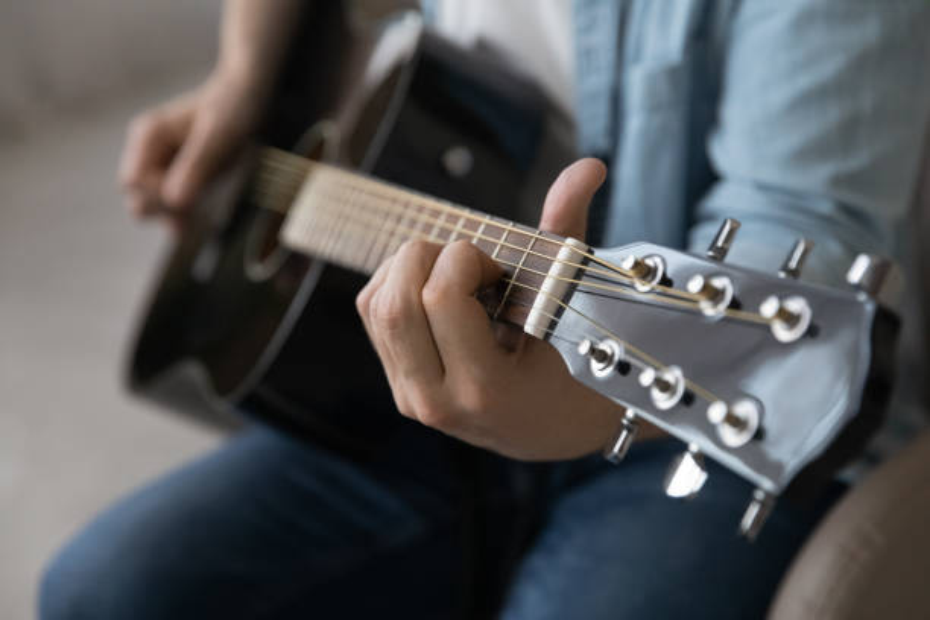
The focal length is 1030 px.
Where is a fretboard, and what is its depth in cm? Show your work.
Pixel: (394, 221)
Opposite edges: (263, 184), (549, 269)
Apparent span = √((549 - 263)² + (269 - 184)²) = 298 px
Real span ≈ 14.8 cm
Depth = focal length · real span / apparent span = 1030 · 14.8 / 298 = 51.2 cm
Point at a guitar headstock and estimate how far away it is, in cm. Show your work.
Pixel: (727, 357)
Opposite edges: (559, 318), (879, 412)
Apparent span = √((879 - 559)² + (412 - 318)²) = 334 px
Real span ≈ 11.5 cm
Depth = focal length · real span / apparent span = 1030 · 11.5 / 334 = 35.5 cm
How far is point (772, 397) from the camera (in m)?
0.35
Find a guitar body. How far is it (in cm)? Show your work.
Pixel: (303, 301)
Opposite edges: (187, 411), (479, 55)
Apparent span = √((479 - 187)² + (411 - 55)²) = 460 px
Real span ≈ 28.9 cm
Depth = focal length · real span / apparent span = 1030 · 28.9 / 460 = 64.7 cm
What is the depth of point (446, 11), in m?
0.67
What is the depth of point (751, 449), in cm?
34.8
